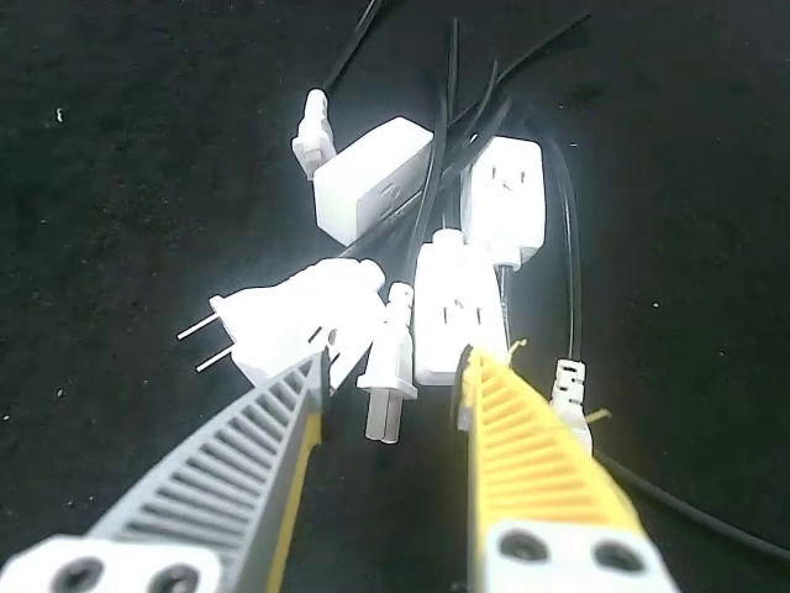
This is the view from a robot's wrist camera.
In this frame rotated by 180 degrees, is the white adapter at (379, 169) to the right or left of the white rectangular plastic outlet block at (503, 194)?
right
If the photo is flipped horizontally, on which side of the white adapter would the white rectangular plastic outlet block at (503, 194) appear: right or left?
left
